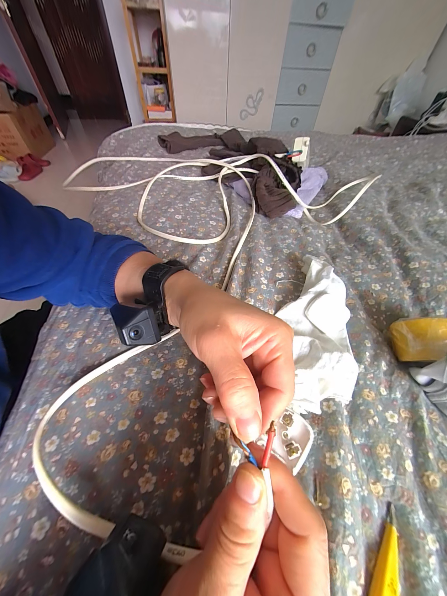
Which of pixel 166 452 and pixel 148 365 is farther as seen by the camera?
pixel 148 365

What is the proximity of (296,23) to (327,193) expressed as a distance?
184.7 cm

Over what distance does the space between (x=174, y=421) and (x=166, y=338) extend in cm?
9.8

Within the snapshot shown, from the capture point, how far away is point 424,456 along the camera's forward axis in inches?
7.65

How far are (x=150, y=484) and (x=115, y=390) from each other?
89 mm

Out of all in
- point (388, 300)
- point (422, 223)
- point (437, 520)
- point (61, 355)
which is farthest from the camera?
point (422, 223)

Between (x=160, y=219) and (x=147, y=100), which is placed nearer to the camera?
(x=160, y=219)

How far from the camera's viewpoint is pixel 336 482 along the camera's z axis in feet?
0.57

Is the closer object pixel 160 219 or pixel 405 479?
pixel 405 479

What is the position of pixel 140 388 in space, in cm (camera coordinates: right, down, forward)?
(-8.6, 9.4, 21.3)

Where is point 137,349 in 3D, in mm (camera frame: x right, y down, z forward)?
(-102, 61, 244)

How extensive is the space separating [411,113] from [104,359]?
106.10 inches

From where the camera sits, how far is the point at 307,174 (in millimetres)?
558

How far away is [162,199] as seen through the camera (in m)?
0.46

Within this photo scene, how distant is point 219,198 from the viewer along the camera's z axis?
0.49 metres

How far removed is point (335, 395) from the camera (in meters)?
0.22

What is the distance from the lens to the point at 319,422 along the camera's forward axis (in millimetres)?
210

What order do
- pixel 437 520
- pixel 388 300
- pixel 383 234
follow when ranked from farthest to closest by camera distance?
1. pixel 383 234
2. pixel 388 300
3. pixel 437 520

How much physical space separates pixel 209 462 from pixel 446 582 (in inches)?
7.60

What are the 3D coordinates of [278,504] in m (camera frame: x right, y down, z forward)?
(0.028, 0.105, 0.105)

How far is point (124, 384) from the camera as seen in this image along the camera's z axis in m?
0.21

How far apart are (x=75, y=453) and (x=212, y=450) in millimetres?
119

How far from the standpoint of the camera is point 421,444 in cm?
20.0
